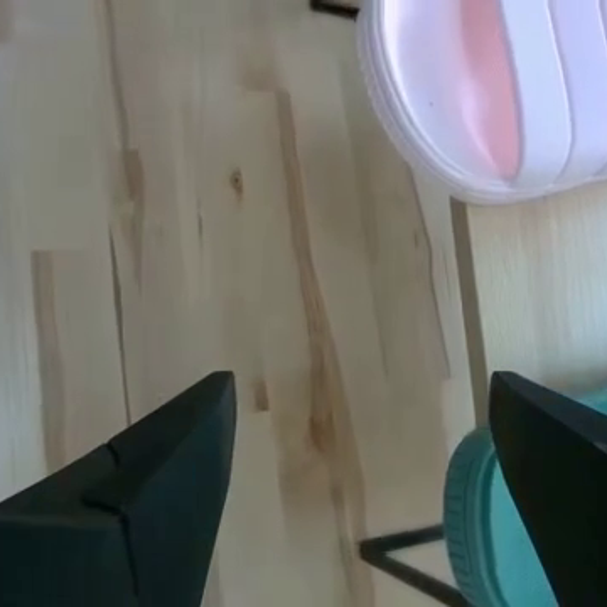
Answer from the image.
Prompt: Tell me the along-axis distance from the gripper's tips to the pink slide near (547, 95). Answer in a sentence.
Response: The fingertips would draw level with the pink slide near (547, 95) after a forward move of 13.9 cm.

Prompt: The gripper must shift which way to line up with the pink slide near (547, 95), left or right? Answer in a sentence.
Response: With the gripper as reference, the pink slide near (547, 95) sits to the right.

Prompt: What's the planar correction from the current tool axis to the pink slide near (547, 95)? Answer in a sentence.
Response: Aligning the claw with the pink slide near (547, 95) in the gripper's frame takes 7.9 cm to the right and 5.6 cm up.

